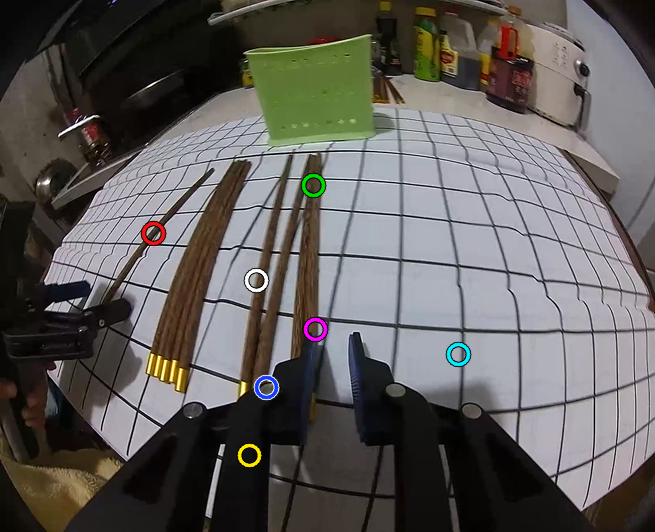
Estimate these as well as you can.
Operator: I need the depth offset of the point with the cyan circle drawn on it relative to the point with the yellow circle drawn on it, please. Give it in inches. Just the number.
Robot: 2.9
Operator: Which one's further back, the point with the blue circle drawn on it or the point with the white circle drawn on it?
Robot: point with the white circle drawn on it
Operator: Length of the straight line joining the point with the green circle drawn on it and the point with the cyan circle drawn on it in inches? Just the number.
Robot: 7.1
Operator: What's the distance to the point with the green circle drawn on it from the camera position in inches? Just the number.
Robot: 8.6
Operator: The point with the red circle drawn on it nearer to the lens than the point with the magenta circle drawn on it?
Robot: No.
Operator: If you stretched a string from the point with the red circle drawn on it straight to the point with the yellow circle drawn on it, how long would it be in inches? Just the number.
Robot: 10.2
